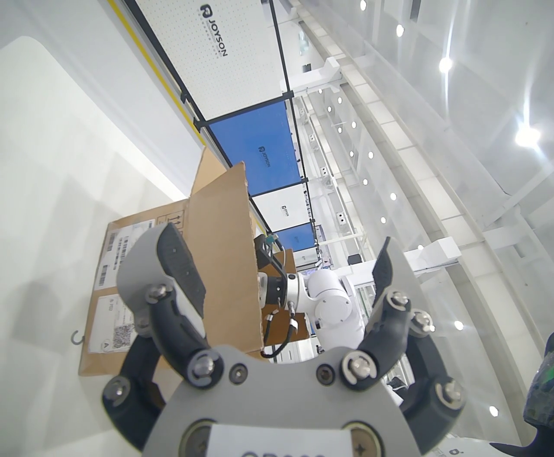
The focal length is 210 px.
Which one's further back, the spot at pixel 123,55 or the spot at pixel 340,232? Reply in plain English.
The spot at pixel 340,232 is farther.
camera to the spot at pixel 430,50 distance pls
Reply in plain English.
It's about 4.16 m away.
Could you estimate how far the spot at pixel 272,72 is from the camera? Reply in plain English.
Its depth is about 2.04 m.
